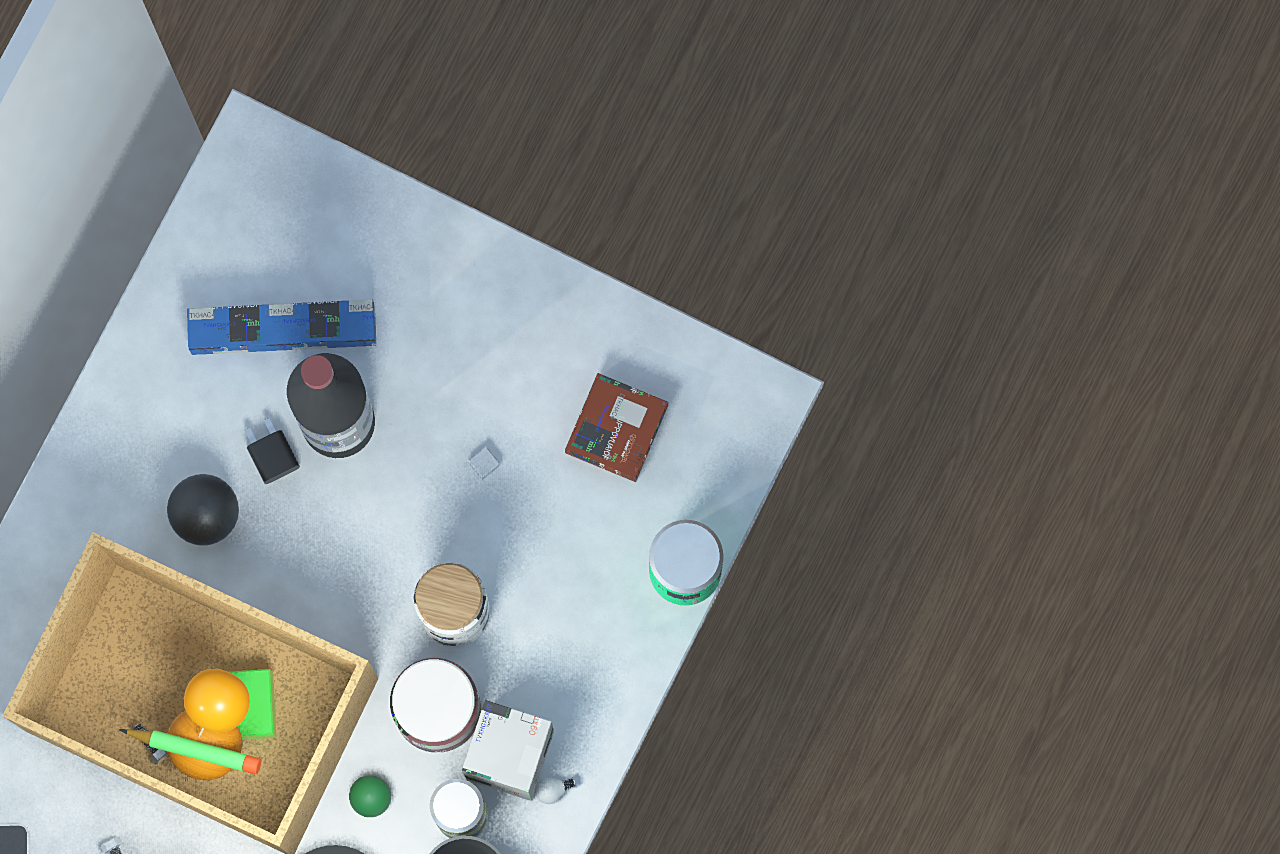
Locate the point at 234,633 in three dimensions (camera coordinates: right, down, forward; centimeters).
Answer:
(-41.2, 21.0, 439.6)

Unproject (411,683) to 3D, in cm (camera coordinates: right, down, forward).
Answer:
(-22.7, 25.5, 428.9)

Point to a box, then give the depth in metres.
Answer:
[281, 327], 4.411 metres

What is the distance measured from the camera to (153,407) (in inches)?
174.65

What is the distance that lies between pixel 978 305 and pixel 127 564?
3.953 feet

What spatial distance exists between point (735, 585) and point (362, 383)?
0.88 m

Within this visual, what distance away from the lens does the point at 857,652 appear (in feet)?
16.41

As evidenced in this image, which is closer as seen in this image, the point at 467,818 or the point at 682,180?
the point at 467,818

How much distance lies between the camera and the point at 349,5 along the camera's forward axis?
5.12 metres

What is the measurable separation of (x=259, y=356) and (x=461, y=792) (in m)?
0.52

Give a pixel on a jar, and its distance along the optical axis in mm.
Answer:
(435, 705), 4286 mm

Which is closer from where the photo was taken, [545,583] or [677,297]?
[545,583]

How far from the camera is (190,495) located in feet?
14.27

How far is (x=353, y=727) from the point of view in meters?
4.37

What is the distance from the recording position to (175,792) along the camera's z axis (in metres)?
4.20

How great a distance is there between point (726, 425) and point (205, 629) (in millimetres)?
571

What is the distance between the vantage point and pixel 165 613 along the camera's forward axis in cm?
439.9

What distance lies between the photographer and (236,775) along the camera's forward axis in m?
4.37
